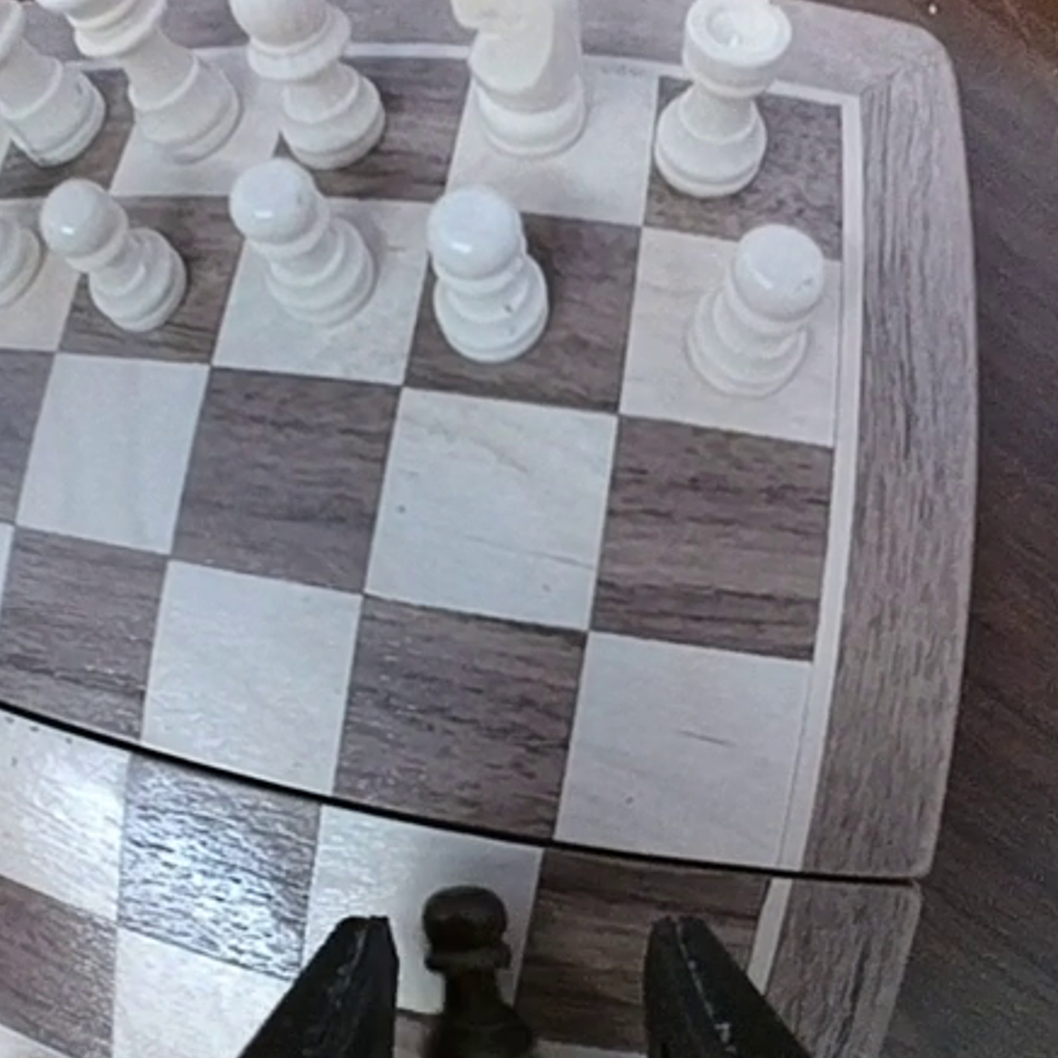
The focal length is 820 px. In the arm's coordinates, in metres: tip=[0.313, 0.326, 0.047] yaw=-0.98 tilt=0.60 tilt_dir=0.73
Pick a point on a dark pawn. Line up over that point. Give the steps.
Dark pawn: pixel (480, 1054)
Spot straight below the gripper: (525, 938)
Offset right in the picture ≈ -0.005 m
Offset up in the picture ≈ -0.017 m
Picture right, in the arm's axes = (cos(yaw), sin(yaw)) = (cos(-0.98), sin(-0.98)) = (0.557, -0.830)
Picture up, in the arm's axes = (-sin(yaw), cos(yaw)) = (0.830, 0.557)
Move = offset right · picture right + offset up · picture up = -0.005 · (0.557, -0.830) + (-0.017) · (0.830, 0.557) = (-0.017, -0.005) m
Goal = tip + move = (0.313, 0.326) + (-0.017, -0.005) = (0.296, 0.321) m
Distance to move = √((-0.017)² + (-0.005)²) = 0.018 m
Lined up to begin with (within 0.02 m)? 0.018 < 0.02, so yes
